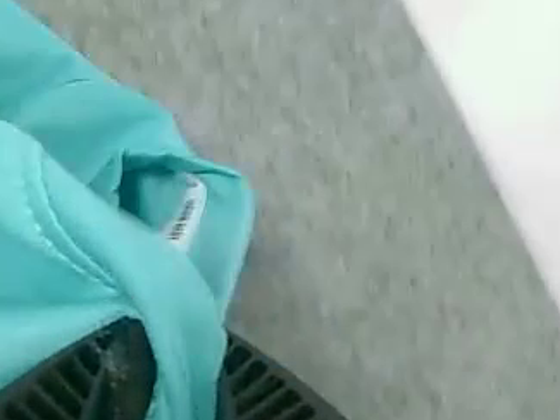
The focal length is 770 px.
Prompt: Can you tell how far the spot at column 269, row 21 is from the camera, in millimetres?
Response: Looks like 353 mm.

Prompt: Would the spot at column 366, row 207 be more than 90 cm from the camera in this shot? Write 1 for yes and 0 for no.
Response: 0

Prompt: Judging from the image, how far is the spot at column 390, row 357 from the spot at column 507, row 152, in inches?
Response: Close to 5.0 in.

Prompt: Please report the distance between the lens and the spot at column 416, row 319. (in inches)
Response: Roughly 14.7 in.

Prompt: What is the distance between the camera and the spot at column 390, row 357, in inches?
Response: 14.2 in.

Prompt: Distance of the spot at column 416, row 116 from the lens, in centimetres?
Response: 39.0 cm, roughly.

